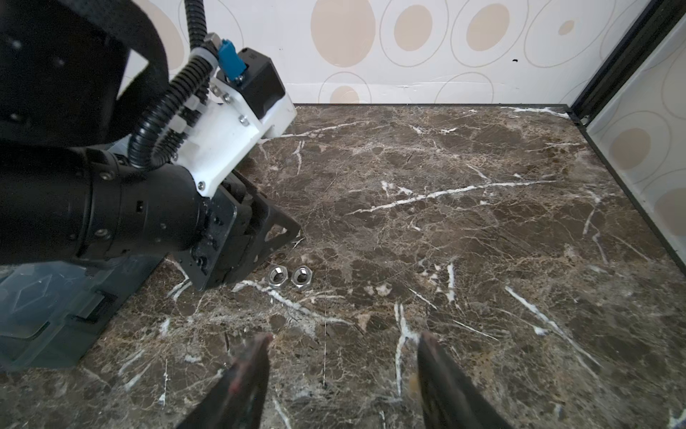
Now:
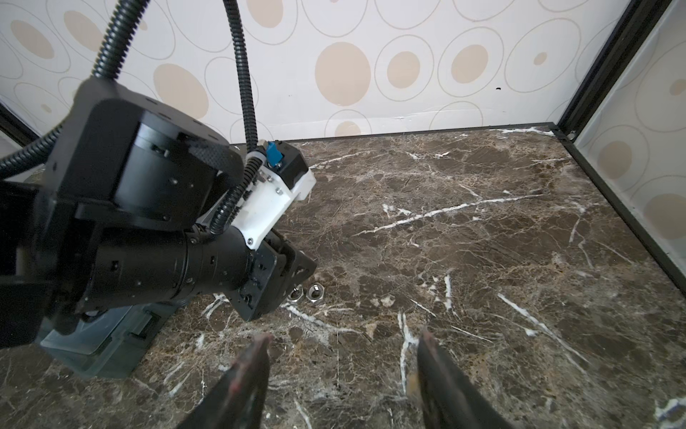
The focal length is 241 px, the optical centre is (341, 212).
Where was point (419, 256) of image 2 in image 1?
[420, 240]
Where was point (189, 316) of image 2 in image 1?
[153, 297]
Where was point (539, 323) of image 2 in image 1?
[549, 321]
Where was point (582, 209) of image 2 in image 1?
[597, 199]
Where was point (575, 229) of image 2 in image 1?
[590, 220]
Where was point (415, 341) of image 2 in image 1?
[413, 336]
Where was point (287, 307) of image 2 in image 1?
[269, 291]
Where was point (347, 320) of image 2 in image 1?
[337, 309]
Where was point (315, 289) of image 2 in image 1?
[302, 272]
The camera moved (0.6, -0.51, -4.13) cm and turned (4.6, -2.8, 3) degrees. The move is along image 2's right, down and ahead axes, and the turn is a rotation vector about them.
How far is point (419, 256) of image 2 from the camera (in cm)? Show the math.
Same point in image 1: (420, 240)
Lens distortion: small
Corrected for the turn = (420, 240) rotated by (-4.6, 2.8, -3) degrees = (436, 256)
Parallax in x = 436 - 419 = 17 px
Pixels from centre = 436 - 341 = 95 px
Depth = (focal length × move right - pixels from centre × move ahead) / parallax = (241 × 0.6 - 95 × (-4.13)) / 17 = (144.6 - (-392.35)) / 17 = 536.95 / 17 = 31.6 cm
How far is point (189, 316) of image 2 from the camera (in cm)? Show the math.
Same point in image 1: (153, 297)
Lens distortion: small
Corrected for the turn = (153, 297) rotated by (-4.6, 2.8, -3) degrees = (171, 325)
Parallax in x = 171 - 189 = -18 px
Pixels from centre = 171 - 341 = -170 px
Depth = (focal length × move right - pixels from centre × move ahead) / parallax = (241 × 0.6 - (-170) × (-4.13)) / (-18) = (144.6 - 702.1) / (-18) = -557.5 / (-18) = 31.0 cm
